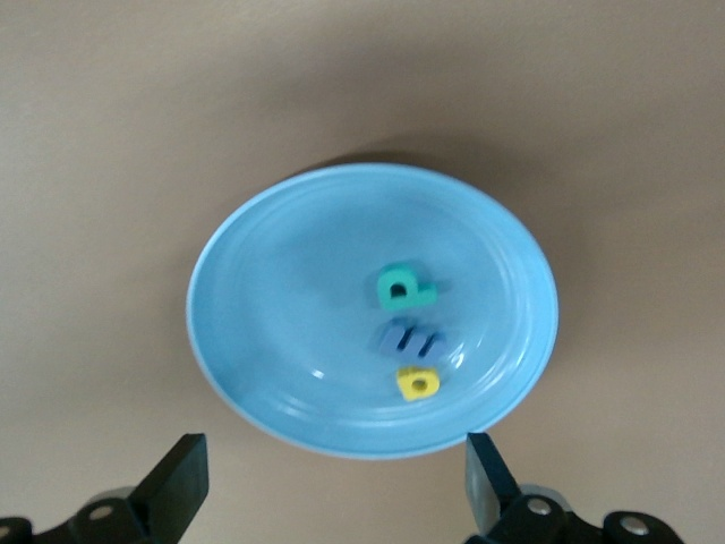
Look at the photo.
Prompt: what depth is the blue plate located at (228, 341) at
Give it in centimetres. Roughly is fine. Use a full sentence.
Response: Seen from the camera, the blue plate located at (228, 341) lies at a depth of 25 cm.

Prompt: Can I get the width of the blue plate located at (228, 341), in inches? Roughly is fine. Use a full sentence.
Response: The breadth of the blue plate located at (228, 341) is about 8 in.

